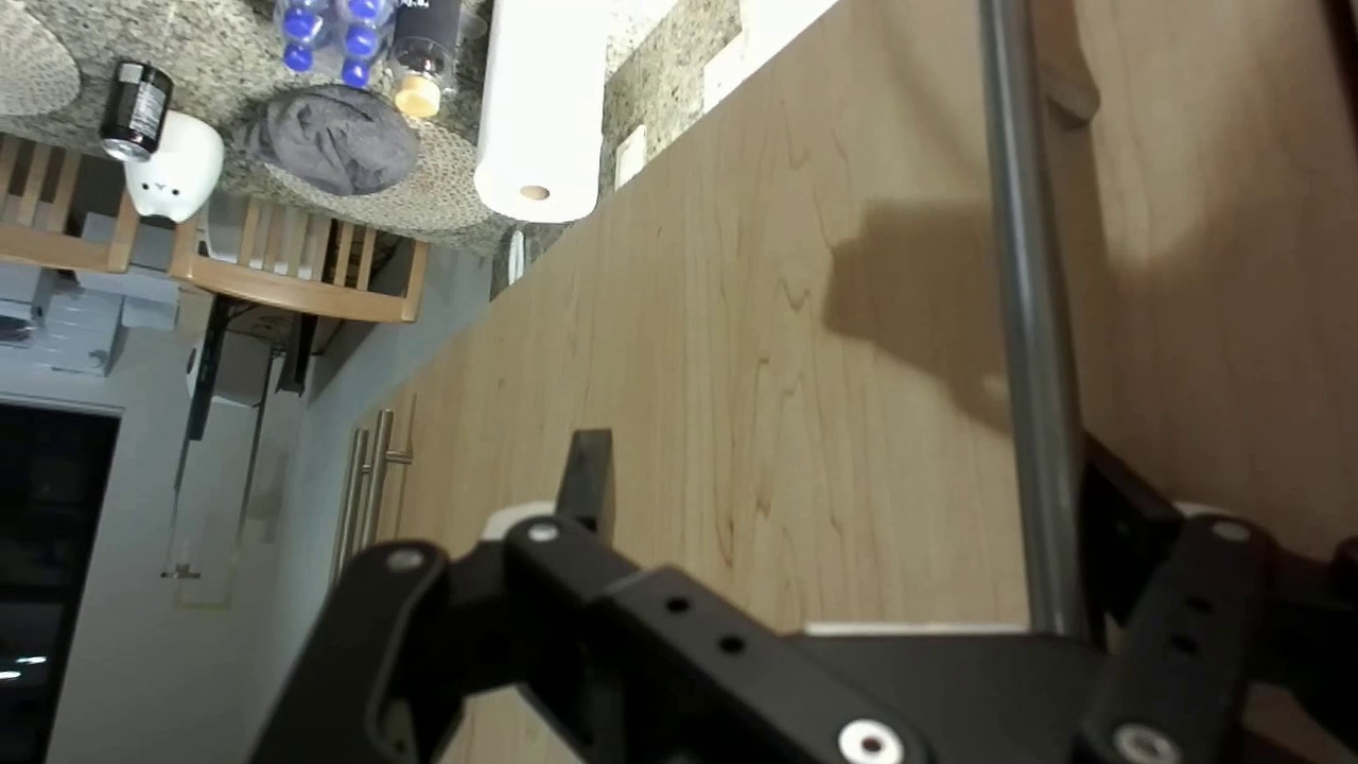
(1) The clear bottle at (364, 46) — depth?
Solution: roughly 36 in
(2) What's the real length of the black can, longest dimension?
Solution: roughly 5 in
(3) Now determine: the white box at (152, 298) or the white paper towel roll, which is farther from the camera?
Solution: the white box
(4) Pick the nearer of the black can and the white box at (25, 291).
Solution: the black can
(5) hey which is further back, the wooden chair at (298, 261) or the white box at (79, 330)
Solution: the white box
